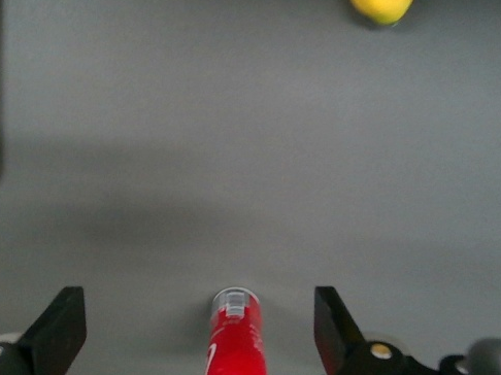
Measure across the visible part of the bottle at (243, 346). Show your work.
Actual size ≈ 4.7 cm
Endpoints: (209, 346), (263, 346)
Apparent size = 263 − 209 = 54 px
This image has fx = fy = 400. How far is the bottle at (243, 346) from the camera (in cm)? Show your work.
Distance = focal length × actual size / apparent size = 400 × 4.7 / 54 = 34.8 cm
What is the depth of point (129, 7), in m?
0.37
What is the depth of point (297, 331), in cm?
43.6
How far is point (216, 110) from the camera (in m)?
0.39
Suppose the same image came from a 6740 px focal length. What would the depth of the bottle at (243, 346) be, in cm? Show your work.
Distance = focal length × actual size / apparent size = 6740 × 4.7 / 54 = 586.6 cm
